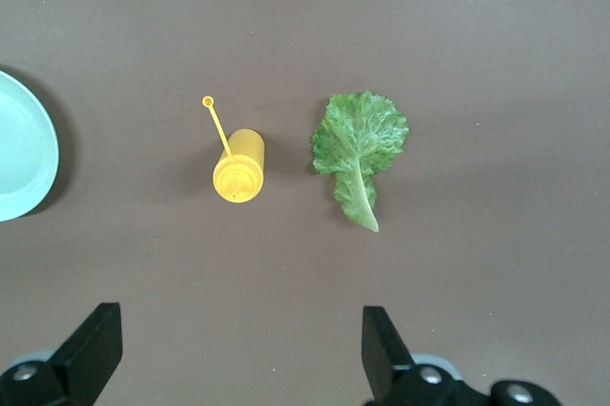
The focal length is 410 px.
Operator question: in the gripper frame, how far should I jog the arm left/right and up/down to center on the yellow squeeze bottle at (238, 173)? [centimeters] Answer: left: 1.8, up: 2.8
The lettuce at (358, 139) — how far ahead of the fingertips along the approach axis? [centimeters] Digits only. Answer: 34.5
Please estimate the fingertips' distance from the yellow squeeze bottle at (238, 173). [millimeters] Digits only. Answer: 216
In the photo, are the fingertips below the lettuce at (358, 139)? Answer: yes
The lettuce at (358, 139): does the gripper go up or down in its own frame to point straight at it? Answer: up
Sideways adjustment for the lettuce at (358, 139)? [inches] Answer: right: 4.7
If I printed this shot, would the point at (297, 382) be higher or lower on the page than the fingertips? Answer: lower
